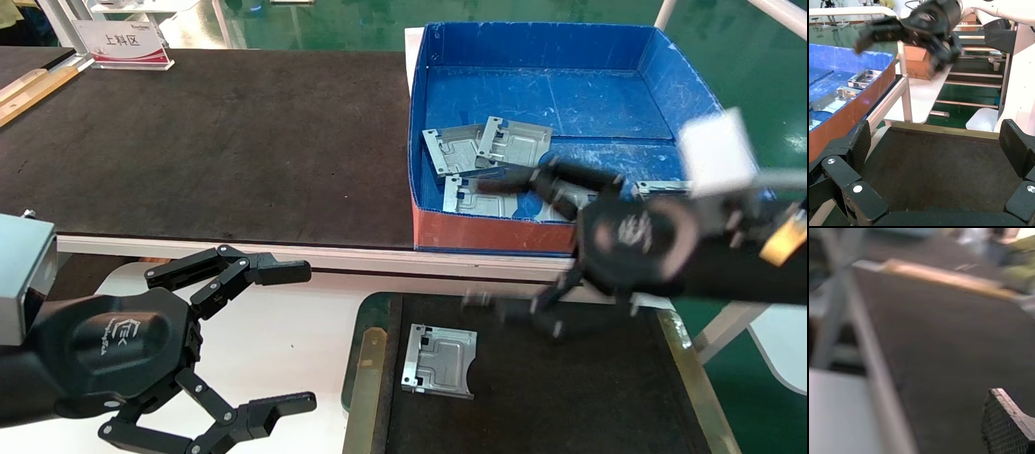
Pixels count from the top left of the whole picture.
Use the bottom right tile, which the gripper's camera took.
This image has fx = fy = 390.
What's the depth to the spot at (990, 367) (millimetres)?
839
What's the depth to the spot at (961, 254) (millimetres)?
1891
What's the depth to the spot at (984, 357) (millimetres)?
880
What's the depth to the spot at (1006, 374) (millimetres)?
835
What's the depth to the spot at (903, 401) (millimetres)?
609
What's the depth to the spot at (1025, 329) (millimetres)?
1161
